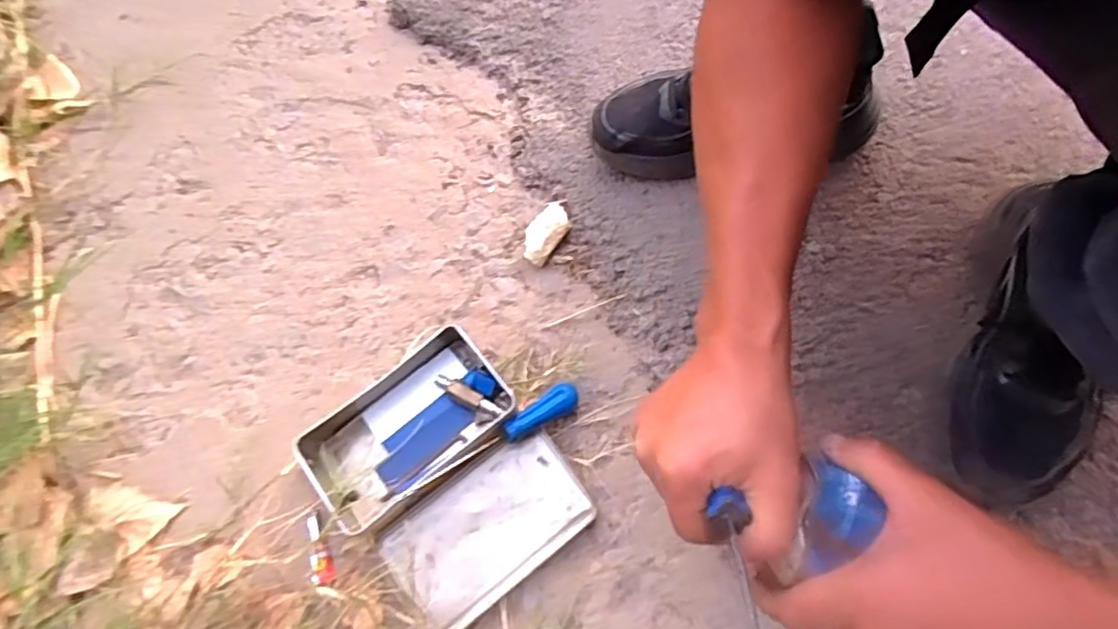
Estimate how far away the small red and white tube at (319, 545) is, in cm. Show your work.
Edge pixels: (316, 512), (324, 588)
True span ≈ 6.6 cm
Apparent span = √((324 - 316)² + (588 - 512)²) = 76 px
Focal length ≈ 610 px
Distance = focal length · true span / apparent span = 610 · 6.6 / 76 = 53.0 cm
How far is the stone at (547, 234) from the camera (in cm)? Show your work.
Edge pixels: (565, 207), (525, 260)
True span ≈ 6.8 cm
Apparent span = √((565 - 525)² + (260 - 207)²) = 66 px
Distance = focal length · true span / apparent span = 610 · 6.8 / 66 = 62.8 cm
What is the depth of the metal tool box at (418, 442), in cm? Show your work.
Edge pixels: (321, 519), (503, 380)
True span ≈ 20.8 cm
Apparent span = √((503 - 321)² + (519 - 380)²) = 229 px
Distance = focal length · true span / apparent span = 610 · 20.8 / 229 = 55.4 cm
